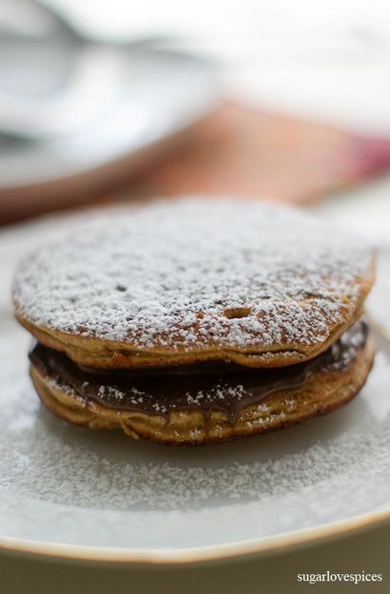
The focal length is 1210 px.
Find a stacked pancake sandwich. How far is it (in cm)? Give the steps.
Position in the image: (196, 318)
Edge pixels: (25, 324), (361, 313)
Size in the image = sqrt((361 - 25)^2 + (324 - 313)^2) = 336 px
Physical size ≈ 9.3 cm
Distance = focal length * physical size / size in the image = 1210 * 9.3 / 336 = 33.5 cm
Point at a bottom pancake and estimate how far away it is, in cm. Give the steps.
Position in the image: (204, 393)
Edge pixels: (45, 402), (361, 385)
Size in the image = sqrt((361 - 45)^2 + (402 - 385)^2) = 316 px
Physical size ≈ 8.6 cm
Distance = focal length * physical size / size in the image = 1210 * 8.6 / 316 = 32.9 cm
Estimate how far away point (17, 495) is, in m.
0.315
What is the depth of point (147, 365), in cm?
32.0
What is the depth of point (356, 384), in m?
0.345
